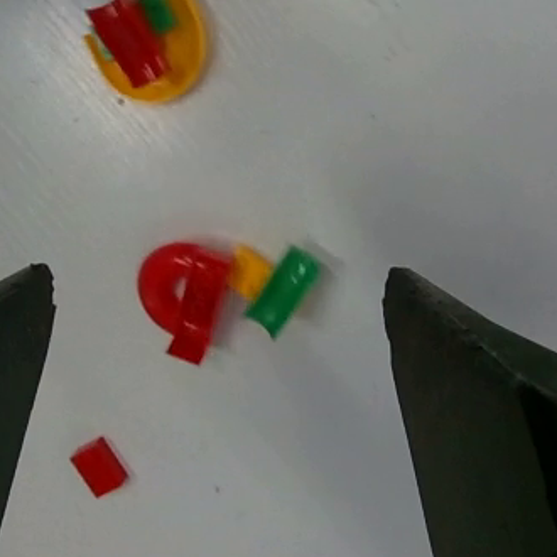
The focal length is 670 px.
Q: If the photo were rotated 360 degrees, which side would the small red brick at <95, 468> end up on, left or right?
A: Left.
Q: To crop the green brick at <281, 287> out of the photo while keeping the small red brick at <95, 468>, which edge should you trim from: bottom or top?
A: Top.
Q: Counting everything to the gripper's left as seen by the camera, is the small red brick at <95, 468> one of the things counted?
A: Yes.
